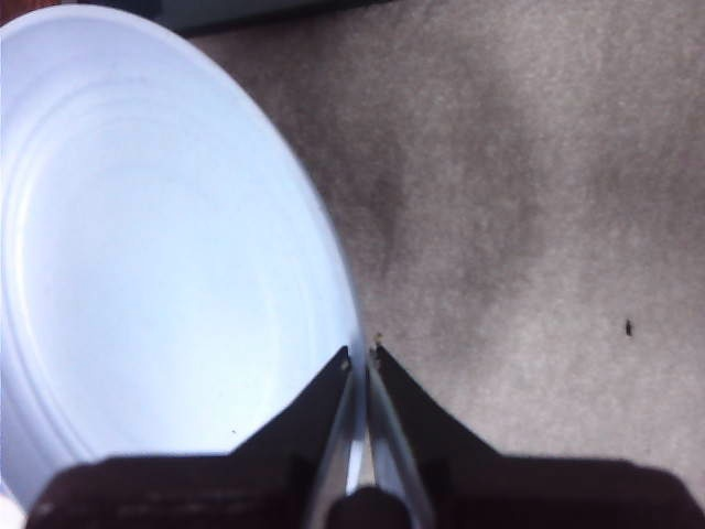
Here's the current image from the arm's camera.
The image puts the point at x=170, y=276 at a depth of 17.7cm.
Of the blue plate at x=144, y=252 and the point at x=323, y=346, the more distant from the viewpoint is the blue plate at x=144, y=252.
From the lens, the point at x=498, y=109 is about 19.0cm away.
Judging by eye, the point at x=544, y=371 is 18.7cm from the camera.
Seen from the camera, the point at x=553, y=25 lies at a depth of 18.1cm.
